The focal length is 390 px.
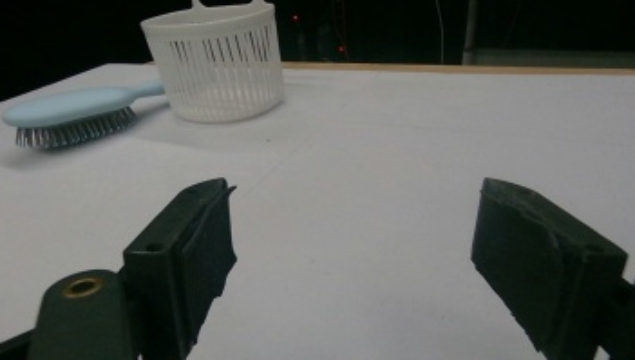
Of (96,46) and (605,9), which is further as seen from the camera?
(605,9)

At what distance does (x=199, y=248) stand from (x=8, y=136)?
1.564 ft

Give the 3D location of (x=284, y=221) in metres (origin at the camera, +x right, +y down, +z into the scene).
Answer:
(-0.020, 0.026, 0.241)

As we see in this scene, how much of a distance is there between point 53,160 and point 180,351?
1.206 ft

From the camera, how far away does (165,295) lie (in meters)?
0.068

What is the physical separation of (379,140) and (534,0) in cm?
147.4

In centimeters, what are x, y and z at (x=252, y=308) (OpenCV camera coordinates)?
(-3.1, 6.1, 18.5)

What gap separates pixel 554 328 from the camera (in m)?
0.072

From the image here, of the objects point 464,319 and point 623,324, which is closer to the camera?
point 623,324

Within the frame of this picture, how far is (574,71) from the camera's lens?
0.445 metres

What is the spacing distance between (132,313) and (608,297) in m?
0.082

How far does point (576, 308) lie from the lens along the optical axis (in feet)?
0.221

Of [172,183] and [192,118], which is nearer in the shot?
[172,183]

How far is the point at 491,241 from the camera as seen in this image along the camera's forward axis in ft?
0.299

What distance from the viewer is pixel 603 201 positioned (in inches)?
8.71

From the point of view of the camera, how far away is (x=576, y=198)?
226mm

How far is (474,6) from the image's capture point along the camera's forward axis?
1.512 meters
